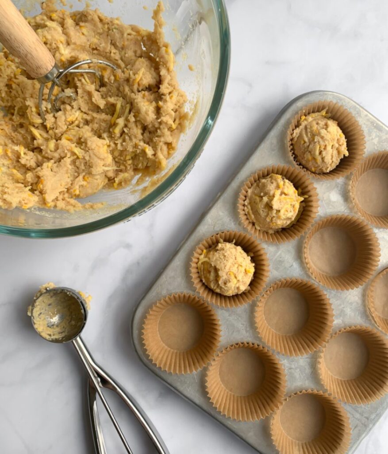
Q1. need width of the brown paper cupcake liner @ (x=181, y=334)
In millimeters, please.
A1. 70 millimeters

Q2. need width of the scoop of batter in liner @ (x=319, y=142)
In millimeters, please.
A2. 51 millimeters

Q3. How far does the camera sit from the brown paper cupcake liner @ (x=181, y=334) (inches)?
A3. 21.4 inches

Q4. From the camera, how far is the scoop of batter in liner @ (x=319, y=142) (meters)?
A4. 0.516 meters

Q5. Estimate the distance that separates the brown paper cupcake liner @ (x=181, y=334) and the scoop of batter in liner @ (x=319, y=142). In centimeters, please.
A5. 20.2 centimeters

